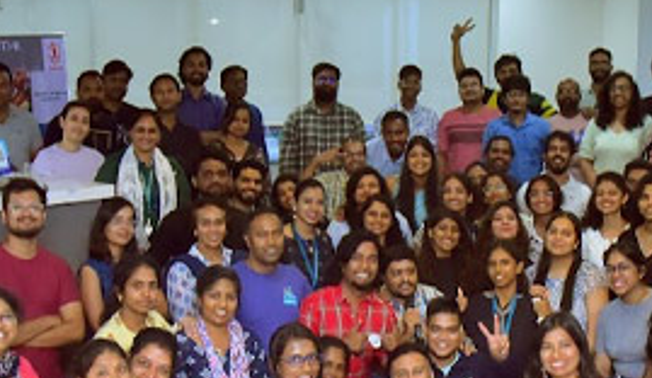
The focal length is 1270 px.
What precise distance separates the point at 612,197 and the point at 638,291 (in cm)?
73

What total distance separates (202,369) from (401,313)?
989 mm

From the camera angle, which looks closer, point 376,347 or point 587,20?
point 376,347

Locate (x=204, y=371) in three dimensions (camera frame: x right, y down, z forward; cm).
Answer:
(-44, 67, 468)

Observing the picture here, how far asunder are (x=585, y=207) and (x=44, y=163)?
2811mm

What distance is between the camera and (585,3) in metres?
14.9

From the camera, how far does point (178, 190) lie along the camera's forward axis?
6.69 m

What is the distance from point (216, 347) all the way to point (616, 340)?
161 cm

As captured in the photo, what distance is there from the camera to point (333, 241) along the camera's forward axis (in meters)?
6.24

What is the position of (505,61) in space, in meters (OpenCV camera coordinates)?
(1.20, -0.85, 8.51)

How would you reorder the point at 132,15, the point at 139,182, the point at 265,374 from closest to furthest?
the point at 265,374
the point at 139,182
the point at 132,15

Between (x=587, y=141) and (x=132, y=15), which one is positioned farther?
(x=132, y=15)

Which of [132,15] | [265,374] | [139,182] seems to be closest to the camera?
[265,374]

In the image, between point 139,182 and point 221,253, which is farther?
point 139,182

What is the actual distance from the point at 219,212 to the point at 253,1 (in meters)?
8.60

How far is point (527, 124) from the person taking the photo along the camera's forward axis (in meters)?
7.45

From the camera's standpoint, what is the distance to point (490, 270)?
5315 mm

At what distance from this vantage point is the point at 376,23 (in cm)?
1419

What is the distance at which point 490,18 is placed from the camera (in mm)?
14757

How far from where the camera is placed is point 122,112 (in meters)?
8.00

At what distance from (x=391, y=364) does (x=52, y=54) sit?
229 inches

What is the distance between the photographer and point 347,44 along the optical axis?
14122 millimetres

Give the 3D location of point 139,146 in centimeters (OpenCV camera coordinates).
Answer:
(-95, -22, 656)
